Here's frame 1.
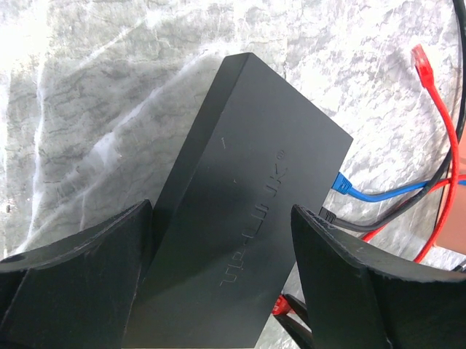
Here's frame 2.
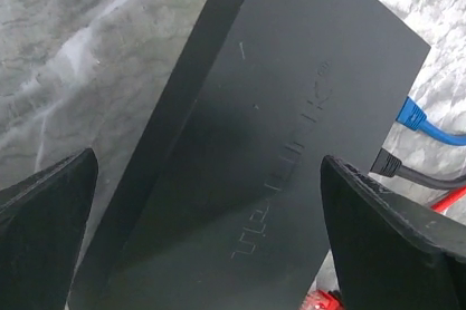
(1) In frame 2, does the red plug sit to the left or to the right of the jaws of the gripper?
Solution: right
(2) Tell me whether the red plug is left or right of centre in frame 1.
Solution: right
